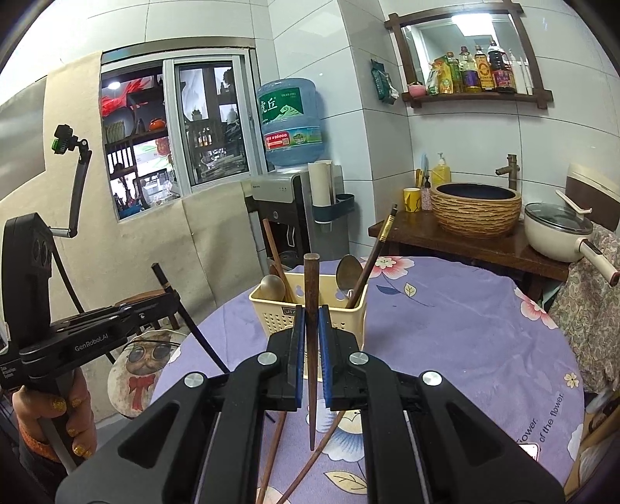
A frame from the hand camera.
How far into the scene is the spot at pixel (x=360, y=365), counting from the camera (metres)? approximately 0.074 m
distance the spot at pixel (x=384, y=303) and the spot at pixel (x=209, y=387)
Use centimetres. approximately 45.5 cm
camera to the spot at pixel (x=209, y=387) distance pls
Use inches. approximately 2.5 in
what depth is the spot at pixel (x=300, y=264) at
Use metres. approximately 1.031 m
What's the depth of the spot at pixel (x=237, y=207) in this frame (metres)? approximately 1.082 m
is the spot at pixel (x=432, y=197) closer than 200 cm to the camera yes
